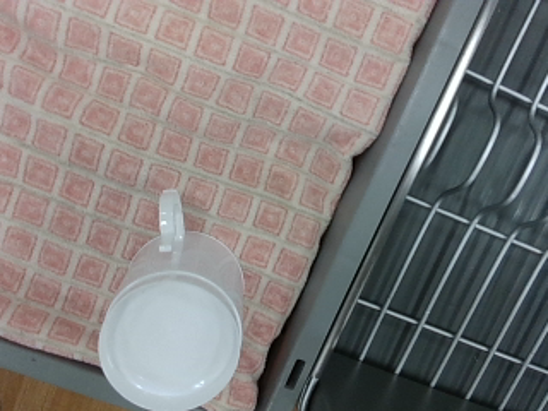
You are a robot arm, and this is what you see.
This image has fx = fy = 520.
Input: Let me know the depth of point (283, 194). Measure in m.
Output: about 0.313 meters
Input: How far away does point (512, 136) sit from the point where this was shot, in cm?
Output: about 38.1 centimeters
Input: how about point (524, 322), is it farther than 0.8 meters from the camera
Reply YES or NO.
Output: NO
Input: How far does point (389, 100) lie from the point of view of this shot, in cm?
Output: about 29.5 centimeters
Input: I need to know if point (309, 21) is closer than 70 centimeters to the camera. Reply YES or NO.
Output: YES
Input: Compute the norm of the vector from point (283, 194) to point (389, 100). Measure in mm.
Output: about 82 millimeters
